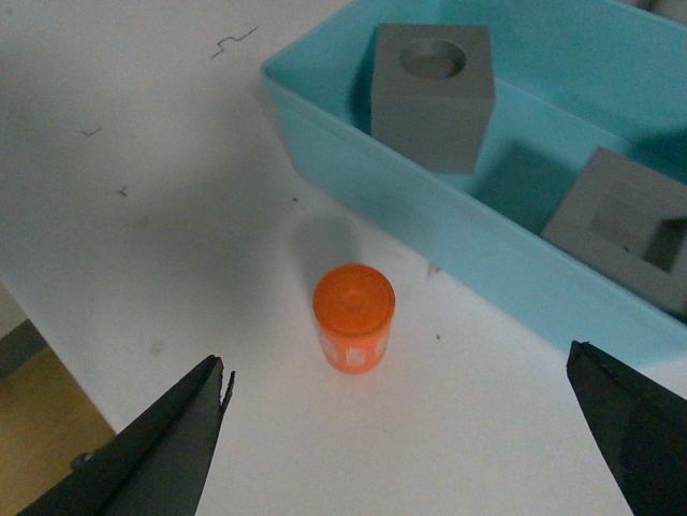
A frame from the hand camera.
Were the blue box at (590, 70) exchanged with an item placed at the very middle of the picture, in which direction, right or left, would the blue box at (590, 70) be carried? left
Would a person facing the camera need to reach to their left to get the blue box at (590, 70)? yes
